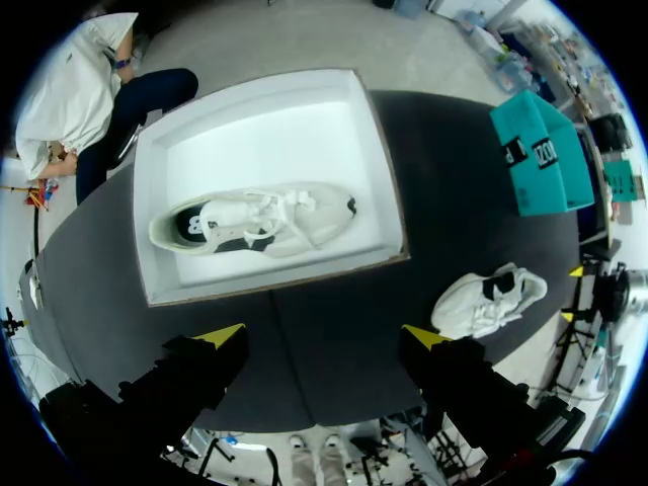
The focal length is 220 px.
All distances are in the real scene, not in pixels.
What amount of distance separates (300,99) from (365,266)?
299mm

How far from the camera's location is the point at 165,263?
0.947 ft

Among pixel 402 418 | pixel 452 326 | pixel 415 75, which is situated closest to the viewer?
pixel 452 326

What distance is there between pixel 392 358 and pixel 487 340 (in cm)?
27.2

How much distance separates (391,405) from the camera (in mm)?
370

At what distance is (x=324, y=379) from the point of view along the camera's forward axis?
356 millimetres

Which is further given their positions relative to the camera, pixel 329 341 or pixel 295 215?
pixel 329 341

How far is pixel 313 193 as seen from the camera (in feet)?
0.86

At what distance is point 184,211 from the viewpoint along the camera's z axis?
0.27 meters

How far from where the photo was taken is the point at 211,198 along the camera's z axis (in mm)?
241

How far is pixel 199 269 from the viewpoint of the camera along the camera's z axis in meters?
0.32

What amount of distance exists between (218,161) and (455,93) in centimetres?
172.7

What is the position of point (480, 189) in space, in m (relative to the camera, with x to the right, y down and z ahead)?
(0.332, -0.125, 0.357)

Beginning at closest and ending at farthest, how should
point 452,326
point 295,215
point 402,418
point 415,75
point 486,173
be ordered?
point 295,215, point 452,326, point 486,173, point 402,418, point 415,75

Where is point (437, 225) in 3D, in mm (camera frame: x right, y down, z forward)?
(208, -42, 354)

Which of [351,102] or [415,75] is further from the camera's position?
[415,75]

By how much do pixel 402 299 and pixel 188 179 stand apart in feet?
1.45

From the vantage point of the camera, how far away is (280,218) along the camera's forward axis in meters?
0.25

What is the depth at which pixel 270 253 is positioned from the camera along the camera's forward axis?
11.85 inches

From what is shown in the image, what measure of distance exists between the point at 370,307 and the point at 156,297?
1.163 feet

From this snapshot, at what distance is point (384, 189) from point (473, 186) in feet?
0.80

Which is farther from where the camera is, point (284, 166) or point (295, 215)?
point (284, 166)

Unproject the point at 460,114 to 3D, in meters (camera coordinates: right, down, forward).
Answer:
(0.311, -0.307, 0.347)
